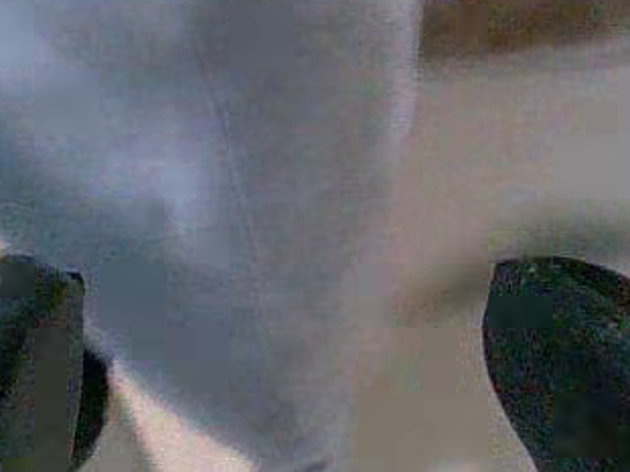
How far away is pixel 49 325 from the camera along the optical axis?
0.083 meters

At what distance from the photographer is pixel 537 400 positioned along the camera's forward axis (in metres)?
0.094

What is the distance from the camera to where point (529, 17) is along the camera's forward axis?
45.3 centimetres

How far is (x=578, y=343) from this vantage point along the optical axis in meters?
0.083

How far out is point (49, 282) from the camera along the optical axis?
3.48 inches
